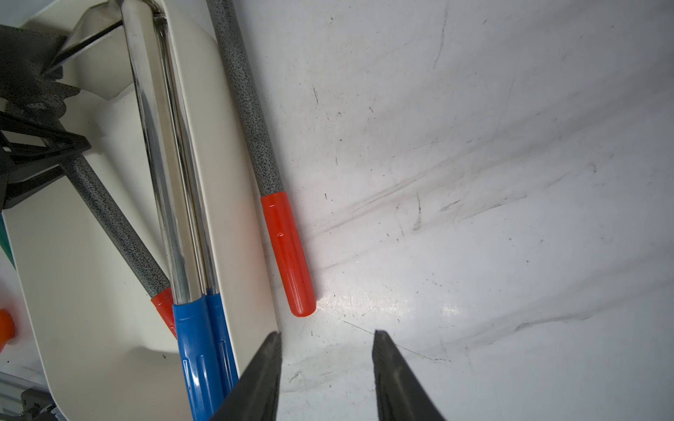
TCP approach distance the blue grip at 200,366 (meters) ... 0.058
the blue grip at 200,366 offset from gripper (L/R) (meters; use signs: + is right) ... -0.108
